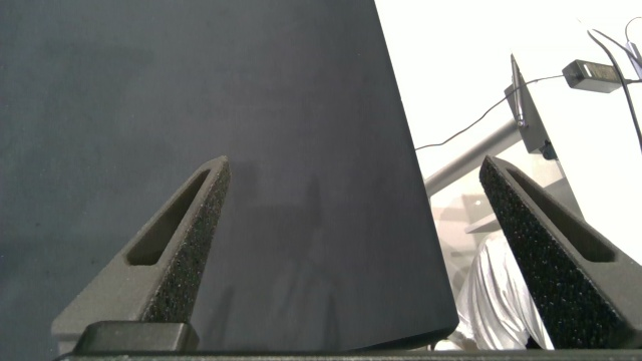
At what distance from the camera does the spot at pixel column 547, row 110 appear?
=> about 65.0 cm
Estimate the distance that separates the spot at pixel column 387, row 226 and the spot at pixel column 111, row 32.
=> about 40.9 cm
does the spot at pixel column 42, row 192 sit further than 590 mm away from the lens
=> no
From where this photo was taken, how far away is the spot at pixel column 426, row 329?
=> about 37.2 cm
